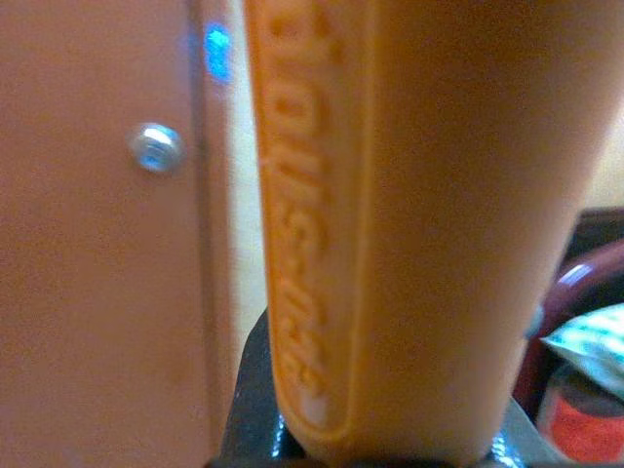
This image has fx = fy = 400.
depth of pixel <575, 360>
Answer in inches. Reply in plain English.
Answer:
It's roughly 22.0in from the lens.
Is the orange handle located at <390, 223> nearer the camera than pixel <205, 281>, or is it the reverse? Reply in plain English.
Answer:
The nearer one is the orange handle located at <390, 223>.
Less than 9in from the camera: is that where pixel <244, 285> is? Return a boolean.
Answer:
False
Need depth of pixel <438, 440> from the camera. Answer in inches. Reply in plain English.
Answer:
I'd estimate 2.5in.
